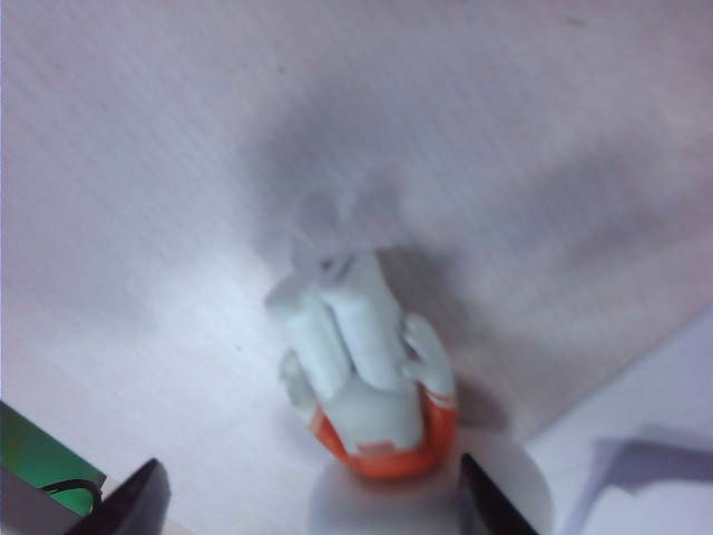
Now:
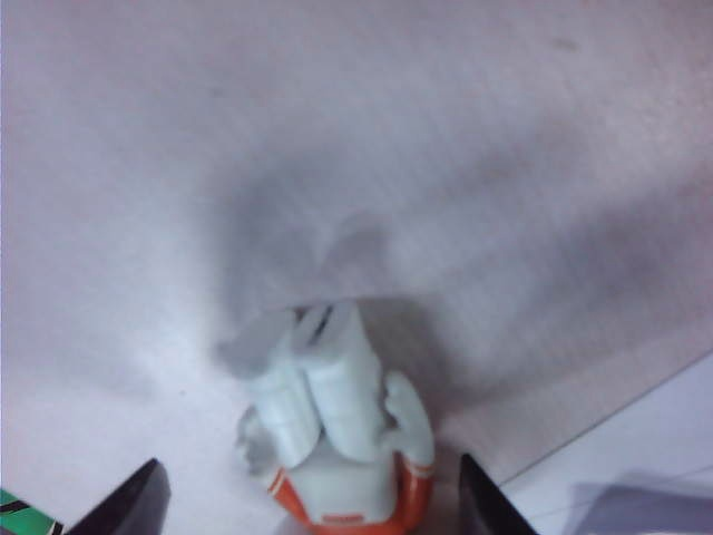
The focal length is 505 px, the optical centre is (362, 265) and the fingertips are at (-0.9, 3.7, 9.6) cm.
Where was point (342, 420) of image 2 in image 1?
[367, 353]
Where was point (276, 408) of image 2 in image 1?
[310, 345]
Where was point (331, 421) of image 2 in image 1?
[358, 354]
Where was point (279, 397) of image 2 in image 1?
[312, 335]
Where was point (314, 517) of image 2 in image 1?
[350, 448]
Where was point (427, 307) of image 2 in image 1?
[440, 254]
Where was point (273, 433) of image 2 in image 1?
[309, 370]
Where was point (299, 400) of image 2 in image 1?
[329, 338]
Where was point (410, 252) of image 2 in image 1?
[423, 203]
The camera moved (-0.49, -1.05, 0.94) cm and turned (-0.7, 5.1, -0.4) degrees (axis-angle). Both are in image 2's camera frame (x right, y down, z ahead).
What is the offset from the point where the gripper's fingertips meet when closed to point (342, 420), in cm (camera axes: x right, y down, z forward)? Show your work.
In image 1: (367, 353)
Lens distortion: small
Without the rotation = (367, 353) rotated by (0.7, -5.1, 0.4) degrees = (321, 347)
Parallax in y = 347 - 420 = -73 px
Pixels from centre = 347 - 265 = 82 px
Depth = (focal length * move down - pixels from centre * move ahead) / parallax = (505 * (-1.05) - 82 * 0.94) / (-73) = (-530.25 - 77.08) / (-73) = -607.33 / (-73) = 8.3 cm
Right of the camera = (x - centre x) * depth / focal length = (342 - 362) * 8.3 / 505 = -0.3 cm
Down from the camera = (y - centre y) * depth / focal length = (420 - 265) * 8.3 / 505 = 2.5 cm
From the fingertips = (right, down, depth) - fingertips = (-0.3, 2.5, 8.3) - (-0.9, 3.7, 9.6) = (0.6, -1.2, -1.3) cm
Would closing now pinch that exact spot? maybe
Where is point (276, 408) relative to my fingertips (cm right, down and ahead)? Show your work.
In image 1: (310, 345)
Lens distortion: small
Without the rotation = (310, 345) rotated by (0.7, -5.1, 0.4) degrees = (264, 339)
Parallax in y = 339 - 408 = -69 px
Pixels from centre = 339 - 265 = 74 px
Depth = (focal length * move down - pixels from centre * move ahead) / parallax = (505 * (-1.05) - 74 * 0.94) / (-69) = (-530.25 - 69.56) / (-69) = -599.81 / (-69) = 8.7 cm
Right of the camera = (x - centre x) * depth / focal length = (276 - 362) * 8.7 / 505 = -1.5 cm
Down from the camera = (y - centre y) * depth / focal length = (408 - 265) * 8.7 / 505 = 2.5 cm
From the fingertips = (right, down, depth) - fingertips = (-1.5, 2.5, 8.7) - (-0.9, 3.7, 9.6) = (-0.6, -1.2, -0.9) cm
Would closing now pinch that exact spot? maybe
